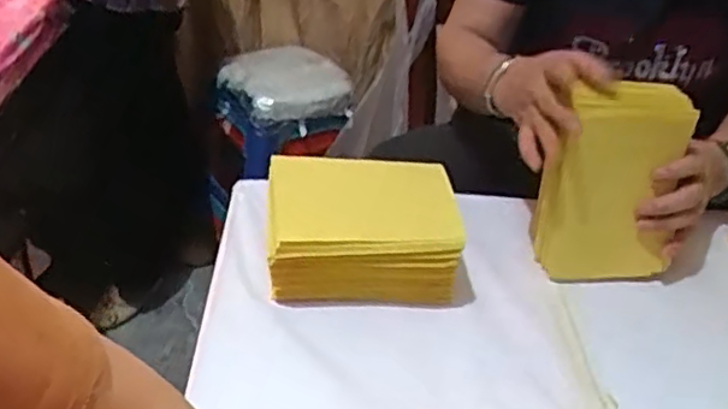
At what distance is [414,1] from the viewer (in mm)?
1187

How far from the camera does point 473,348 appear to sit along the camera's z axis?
61.9 centimetres

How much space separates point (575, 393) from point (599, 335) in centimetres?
8.2

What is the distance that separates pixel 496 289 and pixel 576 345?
0.10 meters

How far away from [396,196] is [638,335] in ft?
0.80

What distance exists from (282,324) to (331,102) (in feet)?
4.26

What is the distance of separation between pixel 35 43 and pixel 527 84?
974 millimetres

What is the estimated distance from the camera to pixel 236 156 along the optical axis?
187.1 centimetres

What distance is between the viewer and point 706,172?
688 mm

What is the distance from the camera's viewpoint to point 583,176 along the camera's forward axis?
2.435 ft

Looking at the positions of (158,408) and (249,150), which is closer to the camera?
(158,408)

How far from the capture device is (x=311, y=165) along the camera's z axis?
2.214 ft

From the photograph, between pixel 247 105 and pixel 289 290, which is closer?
pixel 289 290

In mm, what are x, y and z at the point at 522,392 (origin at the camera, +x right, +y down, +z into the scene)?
(126, 150, 586)

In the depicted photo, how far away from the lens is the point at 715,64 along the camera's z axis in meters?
0.91

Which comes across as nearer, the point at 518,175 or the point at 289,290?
the point at 289,290

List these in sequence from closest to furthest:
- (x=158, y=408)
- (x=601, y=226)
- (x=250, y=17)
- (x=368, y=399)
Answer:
(x=158, y=408) → (x=368, y=399) → (x=601, y=226) → (x=250, y=17)

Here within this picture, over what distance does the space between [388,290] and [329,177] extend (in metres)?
0.12

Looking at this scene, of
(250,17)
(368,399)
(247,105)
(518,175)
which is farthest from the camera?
(250,17)

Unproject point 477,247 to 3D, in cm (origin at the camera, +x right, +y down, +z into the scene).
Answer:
(11.6, 4.4, 75.8)

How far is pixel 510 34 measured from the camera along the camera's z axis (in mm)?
1021

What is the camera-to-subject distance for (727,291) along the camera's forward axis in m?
0.71

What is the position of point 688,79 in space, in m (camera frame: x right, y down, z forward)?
(0.401, -0.154, 0.926)
